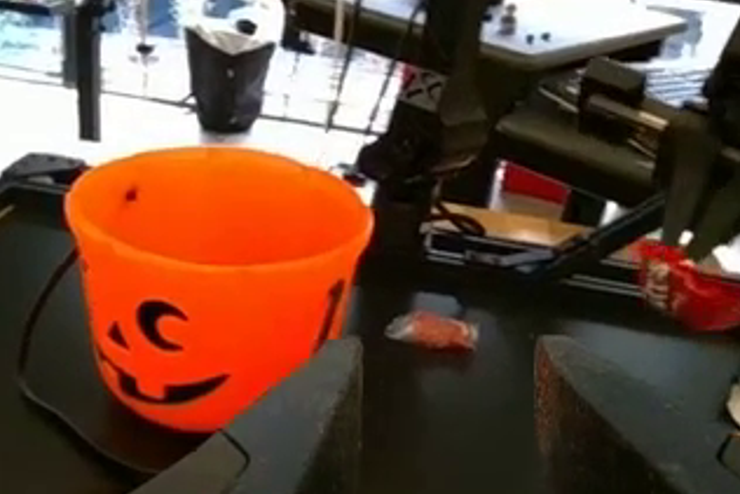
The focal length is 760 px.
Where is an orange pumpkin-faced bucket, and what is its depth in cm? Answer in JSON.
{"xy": [223, 232], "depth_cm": 53.9}
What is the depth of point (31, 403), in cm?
46.9
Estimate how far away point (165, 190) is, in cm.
51.6
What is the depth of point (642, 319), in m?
0.666
